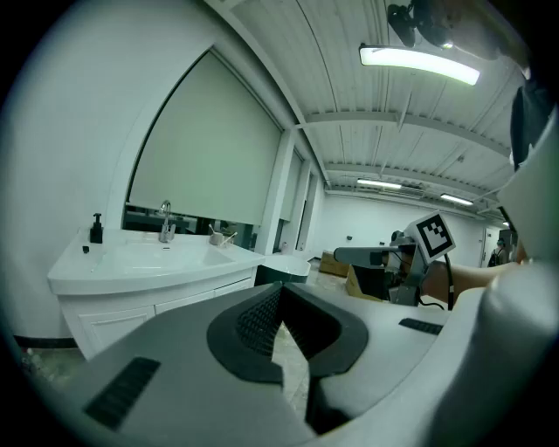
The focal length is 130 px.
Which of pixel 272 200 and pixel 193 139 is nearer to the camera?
pixel 193 139

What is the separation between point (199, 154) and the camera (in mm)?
985

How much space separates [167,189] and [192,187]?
22.0 centimetres

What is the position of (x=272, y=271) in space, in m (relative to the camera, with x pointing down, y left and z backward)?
(0.444, 0.065, -1.108)

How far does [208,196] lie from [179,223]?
2.282ft

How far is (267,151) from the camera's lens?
5.934 ft

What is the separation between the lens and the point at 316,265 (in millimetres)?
3921

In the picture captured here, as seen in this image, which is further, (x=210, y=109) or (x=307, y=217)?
(x=307, y=217)

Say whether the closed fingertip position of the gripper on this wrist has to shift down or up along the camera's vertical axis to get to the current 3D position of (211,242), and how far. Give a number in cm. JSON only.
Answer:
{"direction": "down", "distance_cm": 11.8}

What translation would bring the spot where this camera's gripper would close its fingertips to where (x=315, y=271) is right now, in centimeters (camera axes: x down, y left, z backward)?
(131.0, -94.0, -323.5)

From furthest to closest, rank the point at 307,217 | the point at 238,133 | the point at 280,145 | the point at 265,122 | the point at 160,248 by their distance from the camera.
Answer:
1. the point at 307,217
2. the point at 280,145
3. the point at 265,122
4. the point at 238,133
5. the point at 160,248

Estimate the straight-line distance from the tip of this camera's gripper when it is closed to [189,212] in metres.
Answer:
1.215

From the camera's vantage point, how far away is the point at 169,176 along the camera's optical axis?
0.815 m

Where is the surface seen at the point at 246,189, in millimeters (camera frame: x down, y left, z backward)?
(-405, 421, -1599)

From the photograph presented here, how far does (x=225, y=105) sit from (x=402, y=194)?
510.2 centimetres

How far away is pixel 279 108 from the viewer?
5.116 ft

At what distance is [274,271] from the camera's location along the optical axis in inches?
43.41

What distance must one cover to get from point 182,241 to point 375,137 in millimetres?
3241

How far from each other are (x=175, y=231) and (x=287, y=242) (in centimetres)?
214.4

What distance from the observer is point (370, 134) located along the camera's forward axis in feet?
6.242

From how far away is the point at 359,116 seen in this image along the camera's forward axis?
1504mm

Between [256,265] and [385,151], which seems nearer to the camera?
[256,265]

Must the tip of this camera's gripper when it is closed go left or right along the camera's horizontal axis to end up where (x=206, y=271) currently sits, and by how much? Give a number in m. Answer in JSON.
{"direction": "left", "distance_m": 0.332}

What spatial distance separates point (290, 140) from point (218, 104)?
1300mm

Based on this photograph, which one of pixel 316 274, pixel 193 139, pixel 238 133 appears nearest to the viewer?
pixel 193 139

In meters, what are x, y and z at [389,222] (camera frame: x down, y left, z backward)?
(0.034, -3.811, -3.867)

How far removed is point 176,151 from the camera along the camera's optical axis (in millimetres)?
810
